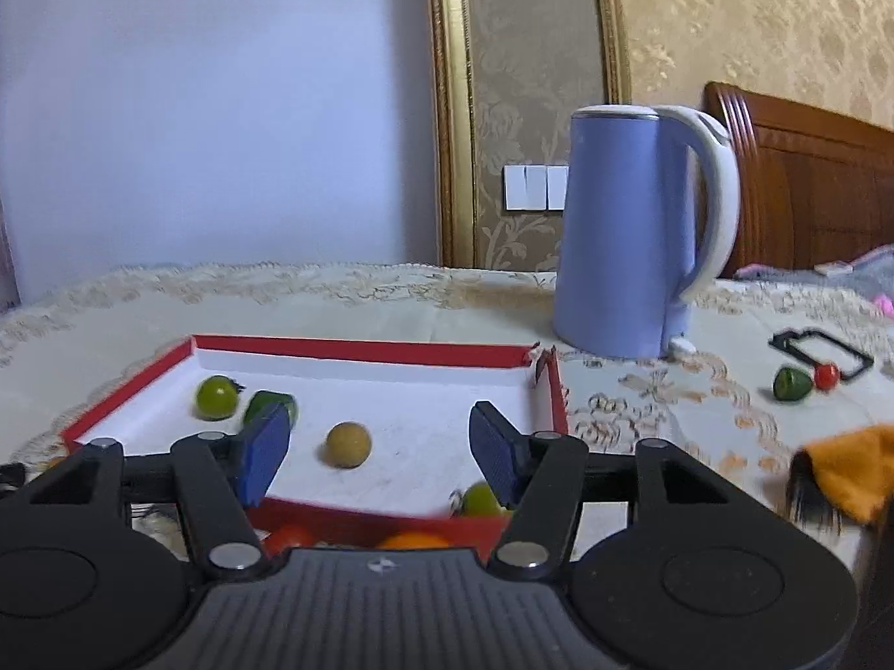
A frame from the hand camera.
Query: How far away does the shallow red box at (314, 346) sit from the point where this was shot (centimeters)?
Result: 41.6 cm.
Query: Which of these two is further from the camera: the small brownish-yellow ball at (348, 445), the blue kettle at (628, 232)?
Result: The blue kettle is deeper.
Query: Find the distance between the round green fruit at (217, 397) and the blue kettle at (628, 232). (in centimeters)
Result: ~36.8 cm
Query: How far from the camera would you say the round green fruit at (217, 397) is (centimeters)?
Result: Roughly 34.7 cm from the viewpoint.
